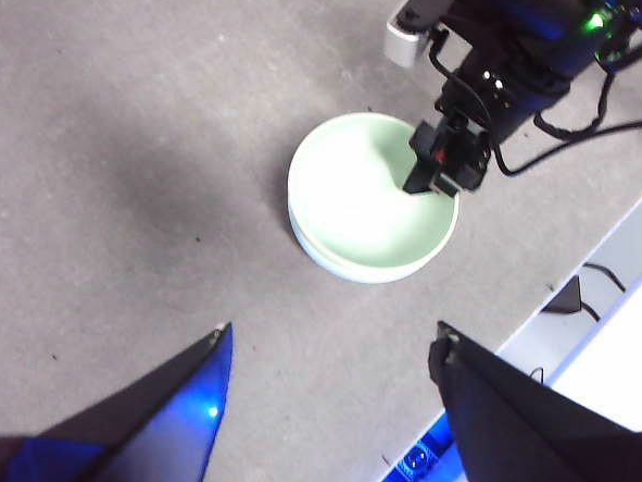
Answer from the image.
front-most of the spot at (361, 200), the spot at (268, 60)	the spot at (361, 200)
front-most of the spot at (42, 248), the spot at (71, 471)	the spot at (71, 471)
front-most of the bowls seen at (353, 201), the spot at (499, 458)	the spot at (499, 458)
